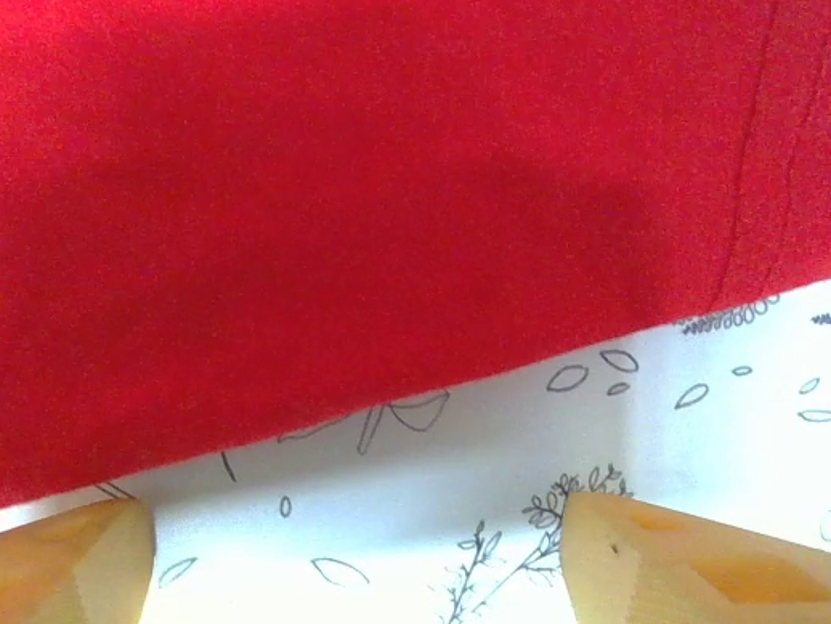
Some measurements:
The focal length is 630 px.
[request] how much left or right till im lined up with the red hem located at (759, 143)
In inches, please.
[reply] 2.3 in right
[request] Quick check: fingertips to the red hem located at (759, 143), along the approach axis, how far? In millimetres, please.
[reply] Around 20 mm
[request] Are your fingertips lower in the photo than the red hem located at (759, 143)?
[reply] Yes
